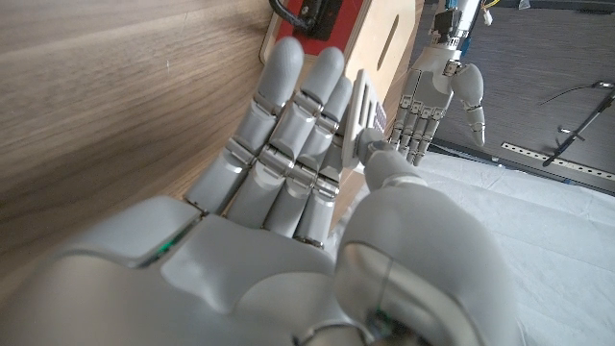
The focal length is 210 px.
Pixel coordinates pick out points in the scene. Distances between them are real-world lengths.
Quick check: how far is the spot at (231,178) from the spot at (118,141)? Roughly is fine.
Approximately 14 cm
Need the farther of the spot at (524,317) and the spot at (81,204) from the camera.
The spot at (524,317)
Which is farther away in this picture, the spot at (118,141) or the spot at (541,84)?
The spot at (541,84)
